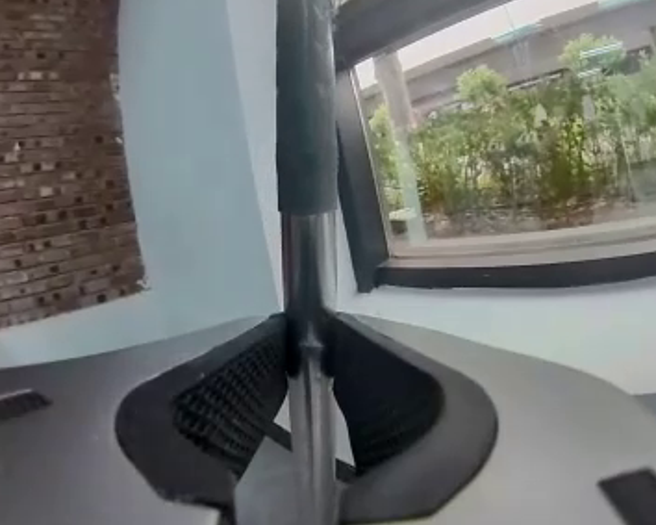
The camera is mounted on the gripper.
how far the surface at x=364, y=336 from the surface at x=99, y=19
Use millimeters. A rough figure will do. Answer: approx. 1932mm
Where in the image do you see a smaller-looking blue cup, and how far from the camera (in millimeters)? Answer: I don't see any smaller-looking blue cup in this image.
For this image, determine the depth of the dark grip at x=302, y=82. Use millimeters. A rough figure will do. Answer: approx. 87mm
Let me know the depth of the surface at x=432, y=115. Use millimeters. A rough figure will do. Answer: approx. 565mm
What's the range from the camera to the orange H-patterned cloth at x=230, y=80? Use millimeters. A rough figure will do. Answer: This photo doesn't show any orange H-patterned cloth.
